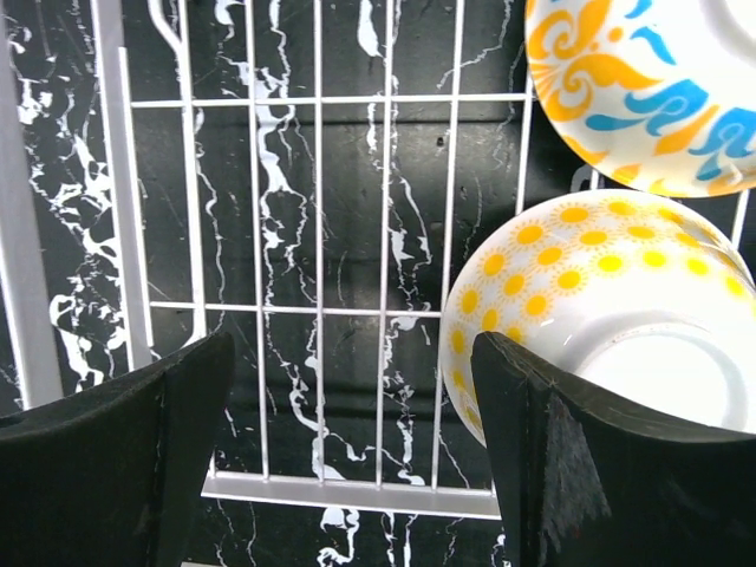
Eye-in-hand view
Q1. How much farther forward along the approach axis is the blue-and-orange patterned bowl at (644, 82) than the fingertips? I need it in cm. Digits only.
A1. 4.2

Q2. How far must the arm move sideways so the gripper is aligned with the blue-and-orange patterned bowl at (644, 82)? I need it in cm.
A2. right: 8.3

